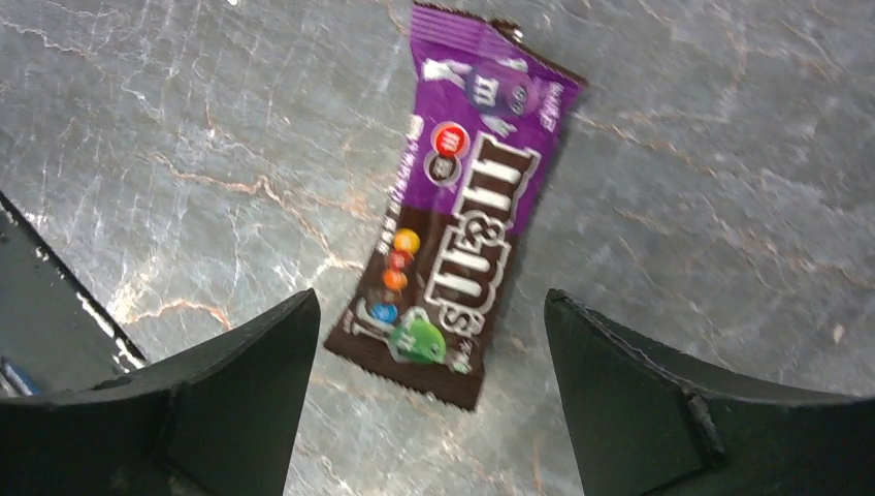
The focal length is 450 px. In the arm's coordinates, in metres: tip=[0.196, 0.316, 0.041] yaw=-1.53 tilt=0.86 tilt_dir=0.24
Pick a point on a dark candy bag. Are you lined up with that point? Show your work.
Dark candy bag: at (496, 95)
Spot straight below the gripper: (439, 293)
Gap right in the image ≈ 0.021 m
Gap up in the image ≈ 0.067 m
Image right, in the arm's axes = (cos(yaw), sin(yaw)) = (cos(-1.53), sin(-1.53)) = (0.041, -0.999)
Image up, in the arm's axes = (-sin(yaw), cos(yaw)) = (0.999, 0.041)
Move = gap right × image right + gap up × image up = 0.021 × (0.041, -0.999) + 0.067 × (0.999, 0.041) = (0.068, -0.018) m
Target = tip + move = (0.196, 0.316) + (0.068, -0.018) = (0.264, 0.298) m
Length of the move = √(0.068² + (-0.018)²) = 0.070 m
Lined up (within 0.02 m)? 0.070 ≥ 0.02, so no
